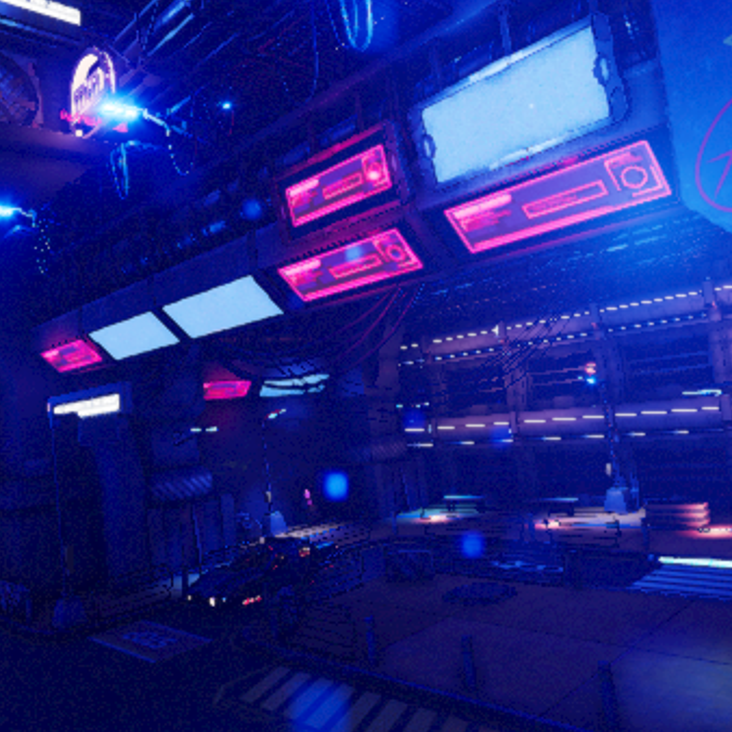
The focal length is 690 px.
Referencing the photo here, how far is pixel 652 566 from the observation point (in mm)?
22400

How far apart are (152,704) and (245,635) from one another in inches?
153

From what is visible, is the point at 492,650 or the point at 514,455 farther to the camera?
the point at 514,455

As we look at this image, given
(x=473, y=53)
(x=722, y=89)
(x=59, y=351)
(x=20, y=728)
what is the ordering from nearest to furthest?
(x=722, y=89), (x=473, y=53), (x=20, y=728), (x=59, y=351)

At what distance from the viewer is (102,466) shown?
26280mm

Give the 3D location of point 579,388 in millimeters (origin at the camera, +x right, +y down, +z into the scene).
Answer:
(10186, 1070, 33557)

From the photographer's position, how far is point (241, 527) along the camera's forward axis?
1273 inches

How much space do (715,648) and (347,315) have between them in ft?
84.7

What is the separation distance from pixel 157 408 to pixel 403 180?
61.7 feet

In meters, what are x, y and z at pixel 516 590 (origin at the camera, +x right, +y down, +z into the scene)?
(4.40, 6.58, 20.64)

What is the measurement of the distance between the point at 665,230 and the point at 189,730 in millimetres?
19459

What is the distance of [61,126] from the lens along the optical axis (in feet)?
106

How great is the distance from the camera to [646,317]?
98.8ft

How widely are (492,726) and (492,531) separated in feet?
50.4

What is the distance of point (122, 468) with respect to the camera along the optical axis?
2638cm

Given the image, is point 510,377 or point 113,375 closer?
point 113,375

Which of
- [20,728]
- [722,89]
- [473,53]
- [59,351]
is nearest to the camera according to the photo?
[722,89]

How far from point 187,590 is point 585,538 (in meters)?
14.8

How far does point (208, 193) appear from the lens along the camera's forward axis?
734 inches

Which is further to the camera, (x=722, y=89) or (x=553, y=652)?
(x=553, y=652)

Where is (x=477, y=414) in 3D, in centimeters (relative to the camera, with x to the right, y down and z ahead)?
(591, 258, 3724)

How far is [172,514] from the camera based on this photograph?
2775cm

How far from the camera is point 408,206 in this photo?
43.4 ft
